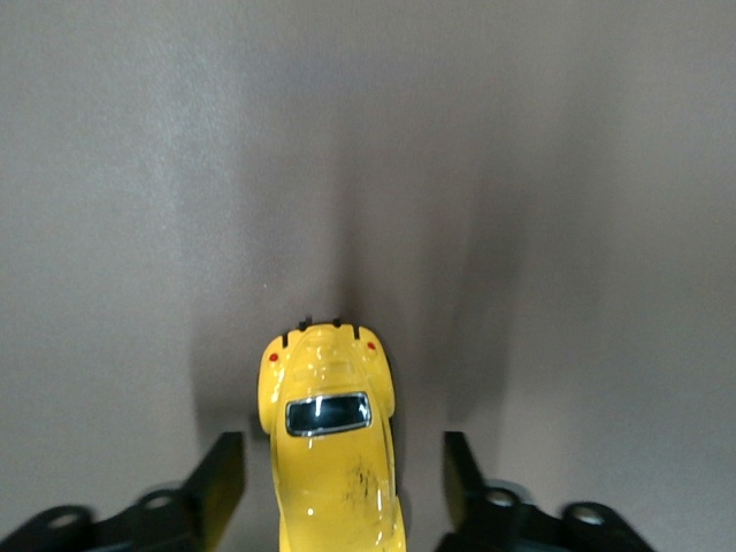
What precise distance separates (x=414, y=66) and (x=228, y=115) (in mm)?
61

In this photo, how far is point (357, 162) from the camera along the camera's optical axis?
14.7 cm

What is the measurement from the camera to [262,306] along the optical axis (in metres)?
0.154

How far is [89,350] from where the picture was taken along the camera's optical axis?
151 mm

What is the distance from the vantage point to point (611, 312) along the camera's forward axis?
0.171 metres

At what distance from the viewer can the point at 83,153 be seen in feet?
0.448

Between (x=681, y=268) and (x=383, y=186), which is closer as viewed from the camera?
(x=383, y=186)

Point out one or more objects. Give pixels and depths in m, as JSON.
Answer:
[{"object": "yellow beetle car", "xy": [334, 443], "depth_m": 0.136}]

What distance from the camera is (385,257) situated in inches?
6.13

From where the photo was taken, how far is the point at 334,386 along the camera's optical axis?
13.9cm

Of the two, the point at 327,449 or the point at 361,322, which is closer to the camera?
the point at 327,449

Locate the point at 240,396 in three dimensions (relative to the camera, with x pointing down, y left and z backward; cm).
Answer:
(4.2, 4.7, -16.1)

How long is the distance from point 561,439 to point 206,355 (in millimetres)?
144

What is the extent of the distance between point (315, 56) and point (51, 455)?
0.165 m

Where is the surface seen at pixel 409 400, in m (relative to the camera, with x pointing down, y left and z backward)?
(0.046, -0.015, -0.170)

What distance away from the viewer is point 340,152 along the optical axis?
0.146 metres

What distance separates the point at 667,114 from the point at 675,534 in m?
0.183
